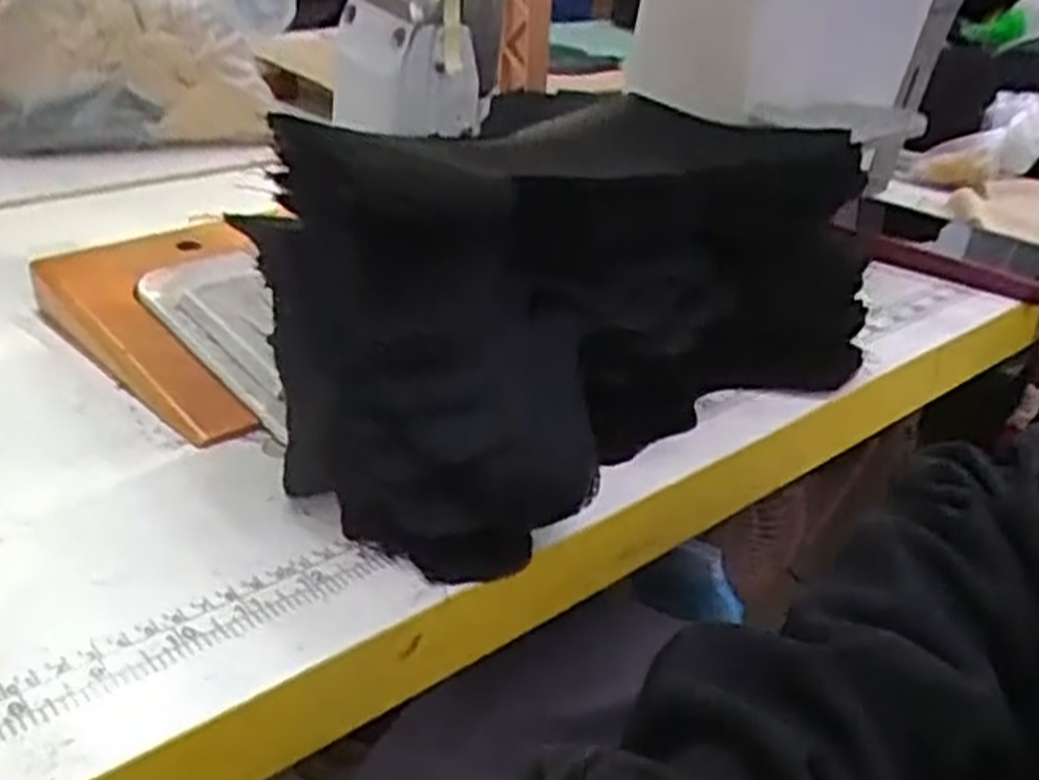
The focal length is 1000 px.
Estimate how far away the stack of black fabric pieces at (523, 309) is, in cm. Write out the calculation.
Edge pixels: (273, 333), (862, 329)
Actual span ≈ 26.8 cm
Apparent span = √((862 - 273)² + (333 - 329)²) = 589 px
Depth = focal length · actual span / apparent span = 1000 · 26.8 / 589 = 45.5 cm
